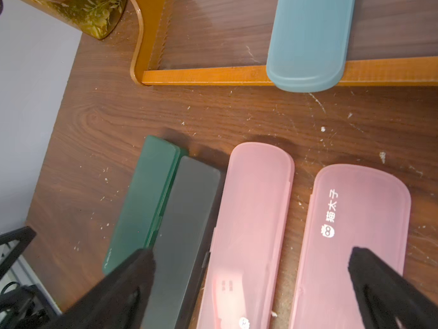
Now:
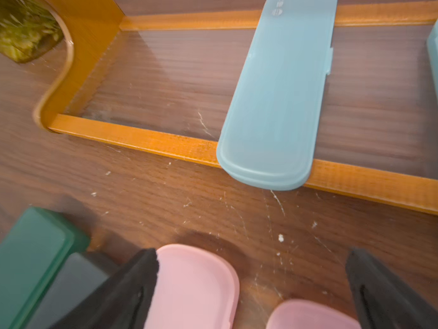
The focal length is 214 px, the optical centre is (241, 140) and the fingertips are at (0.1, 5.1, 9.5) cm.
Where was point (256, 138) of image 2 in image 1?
[296, 53]
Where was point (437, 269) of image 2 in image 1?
out of view
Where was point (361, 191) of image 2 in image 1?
[387, 78]
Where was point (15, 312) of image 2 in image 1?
[160, 191]
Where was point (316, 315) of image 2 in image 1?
[348, 169]
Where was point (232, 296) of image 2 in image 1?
[289, 168]
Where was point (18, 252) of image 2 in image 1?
[151, 161]
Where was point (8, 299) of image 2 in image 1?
[154, 185]
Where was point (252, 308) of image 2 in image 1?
[305, 176]
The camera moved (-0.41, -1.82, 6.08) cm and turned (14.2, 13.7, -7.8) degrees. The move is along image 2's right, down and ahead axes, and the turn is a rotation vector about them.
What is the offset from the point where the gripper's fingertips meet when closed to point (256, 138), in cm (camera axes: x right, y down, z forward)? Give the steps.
In image 1: (296, 53)
Lens distortion: small, but non-square pixels can throw off triangulation
Estimated depth ≈ 16.3 cm
Right of the camera = (x - centre x) × depth / focal length = (256 - 241) × 16.3 / 214 = 1.1 cm
Down from the camera = (y - centre y) × depth / focal length = (138 - 140) × 16.3 / 214 = -0.2 cm
Offset = (right, down, depth) - fingertips = (1.1, -0.2, 16.3) - (0.1, 5.1, 9.5) = (1.0, -5.3, 6.8) cm
Between the fingers? no
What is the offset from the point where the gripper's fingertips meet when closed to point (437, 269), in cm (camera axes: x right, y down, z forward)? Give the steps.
In image 1: out of view, so can't triangulate
Estimated depth ≈ 13.8 cm
Right of the camera ≈ 12.7 cm
Down from the camera ≈ 7.8 cm
Offset = (right, down, depth) - fingertips = (12.7, 7.8, 13.8) - (0.1, 5.1, 9.5) = (12.6, 2.7, 4.3) cm
Between the fingers? no
